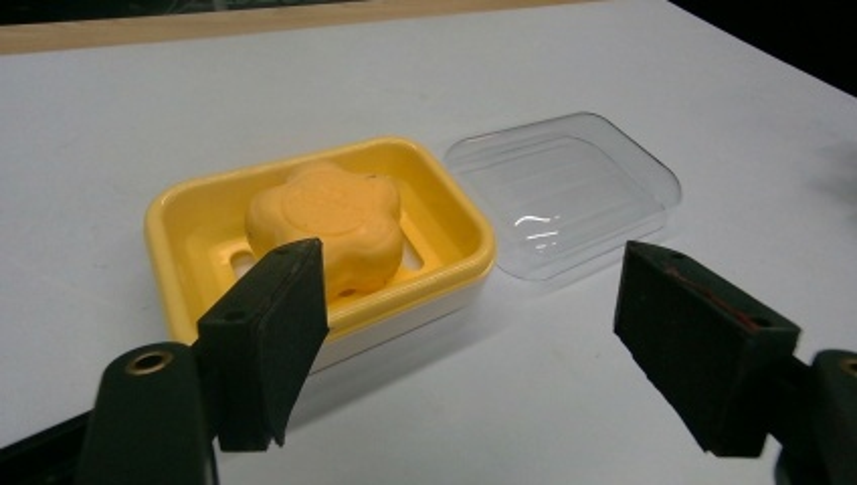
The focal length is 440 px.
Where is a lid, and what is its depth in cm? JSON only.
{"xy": [566, 190], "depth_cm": 27.4}
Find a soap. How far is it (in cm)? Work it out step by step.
Pixel: (328, 221)
Edges: (276, 186), (397, 267)
Apparent span = √((397 − 276)² + (267 − 186)²) = 146 px
Physical span ≈ 5.9 cm
Depth = focal length × physical span / apparent span = 440 × 5.9 / 146 = 17.8 cm
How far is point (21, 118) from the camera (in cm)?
24.9
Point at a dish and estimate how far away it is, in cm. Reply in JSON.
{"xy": [445, 190], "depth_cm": 20.9}
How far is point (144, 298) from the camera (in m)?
0.187
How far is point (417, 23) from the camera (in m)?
0.404
